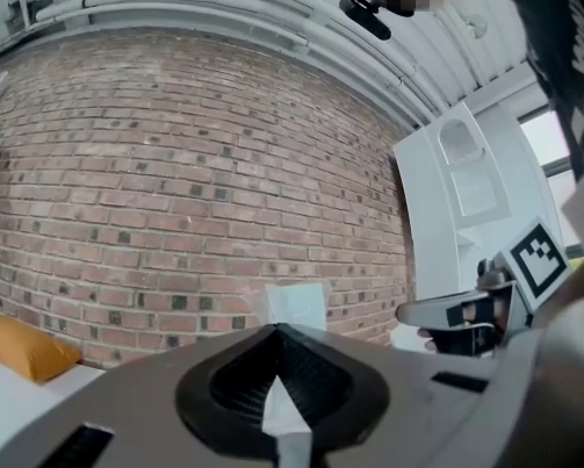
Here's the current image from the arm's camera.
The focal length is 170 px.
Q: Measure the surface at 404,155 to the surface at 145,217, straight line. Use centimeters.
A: Somewhere around 142.7 cm.
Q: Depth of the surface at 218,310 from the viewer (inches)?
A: Close to 18.3 in.
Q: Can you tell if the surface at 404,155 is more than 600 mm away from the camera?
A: yep
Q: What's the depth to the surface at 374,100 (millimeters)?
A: Maybe 1374 mm.
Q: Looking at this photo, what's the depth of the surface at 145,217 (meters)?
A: The surface at 145,217 sits about 0.416 m away.
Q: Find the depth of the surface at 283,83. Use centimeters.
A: It's roughly 84.4 cm from the lens.
